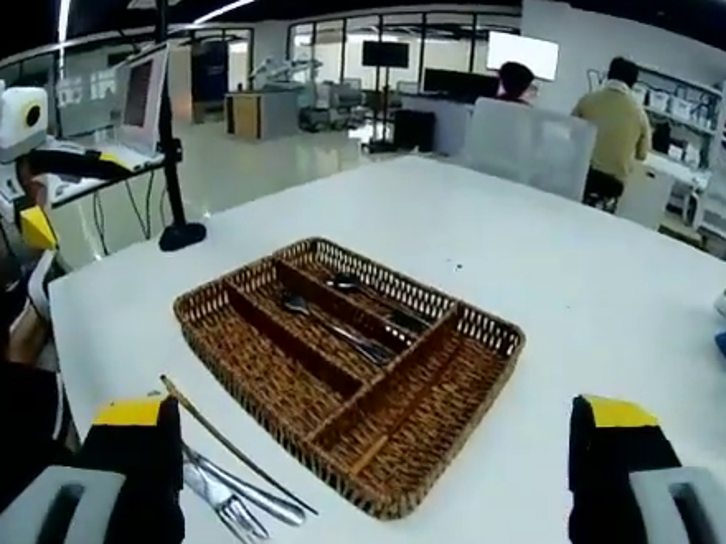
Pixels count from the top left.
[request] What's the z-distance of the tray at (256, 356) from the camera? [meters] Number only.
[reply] 0.385
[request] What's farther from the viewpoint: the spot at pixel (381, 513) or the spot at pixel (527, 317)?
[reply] spot at pixel (527, 317)
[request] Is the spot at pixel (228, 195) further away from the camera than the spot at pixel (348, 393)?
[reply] Yes.
